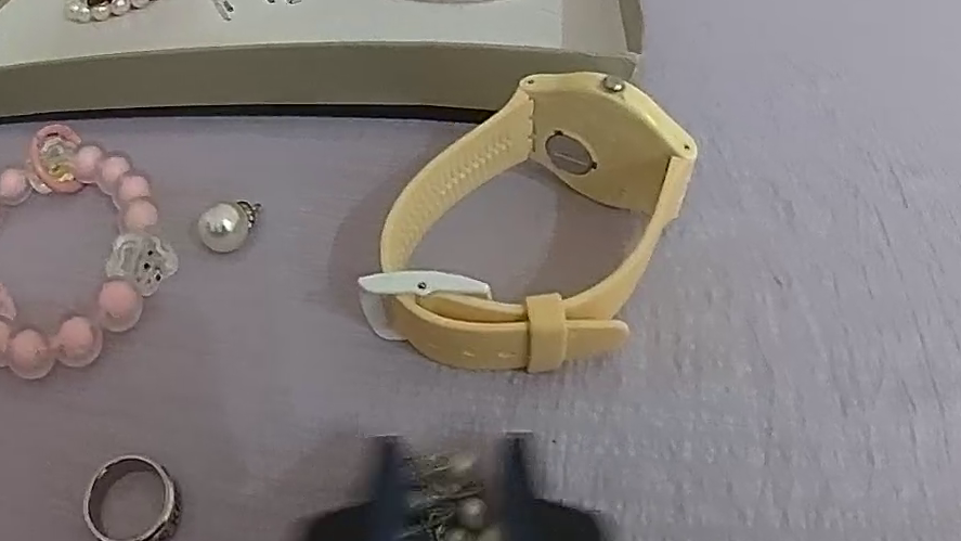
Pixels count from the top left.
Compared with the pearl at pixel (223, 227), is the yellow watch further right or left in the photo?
Right
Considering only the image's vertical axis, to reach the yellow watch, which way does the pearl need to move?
Up
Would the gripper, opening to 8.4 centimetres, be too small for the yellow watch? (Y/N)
N
